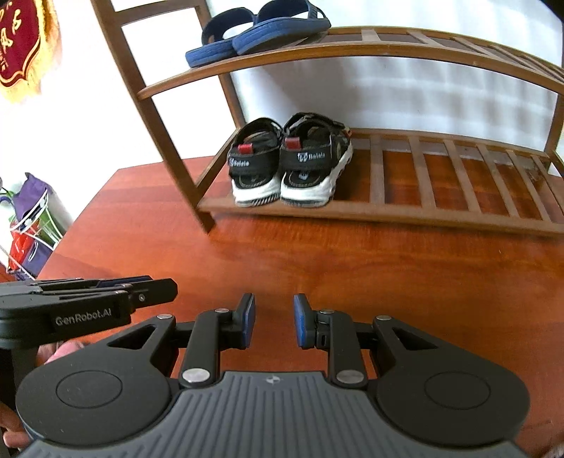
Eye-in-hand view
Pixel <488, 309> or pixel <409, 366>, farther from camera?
Pixel <488, 309>, by depth.

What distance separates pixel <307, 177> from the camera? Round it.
Its depth is about 32 cm.

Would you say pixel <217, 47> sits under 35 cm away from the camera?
Yes.

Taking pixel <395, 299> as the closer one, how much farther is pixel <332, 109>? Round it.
15 cm more distance.

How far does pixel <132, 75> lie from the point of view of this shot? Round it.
Around 24 cm.

